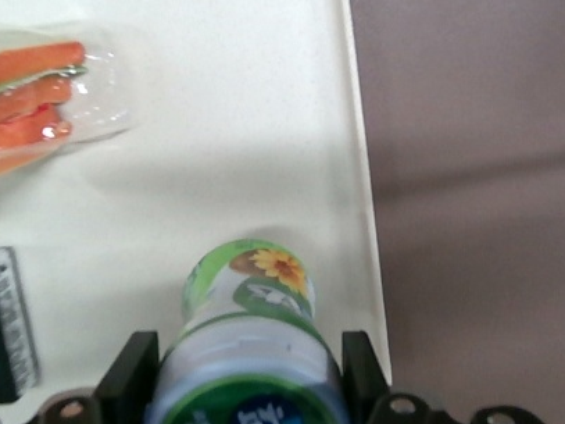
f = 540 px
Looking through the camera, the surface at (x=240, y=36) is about 24 cm away.
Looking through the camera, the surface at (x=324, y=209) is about 26 cm away.
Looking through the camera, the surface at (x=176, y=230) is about 27 cm away.
